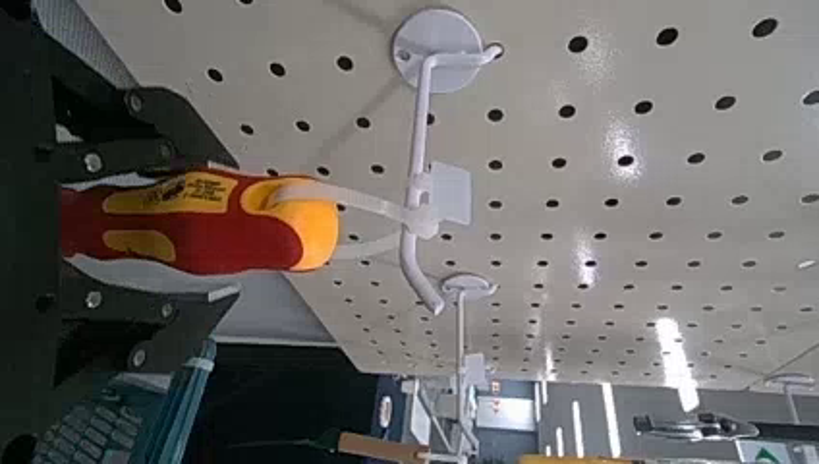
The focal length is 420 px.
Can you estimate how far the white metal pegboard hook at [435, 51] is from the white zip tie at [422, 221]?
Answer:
They're about 0.077 m apart.
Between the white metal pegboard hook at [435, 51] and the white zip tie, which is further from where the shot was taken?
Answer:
The white metal pegboard hook, I'd say.
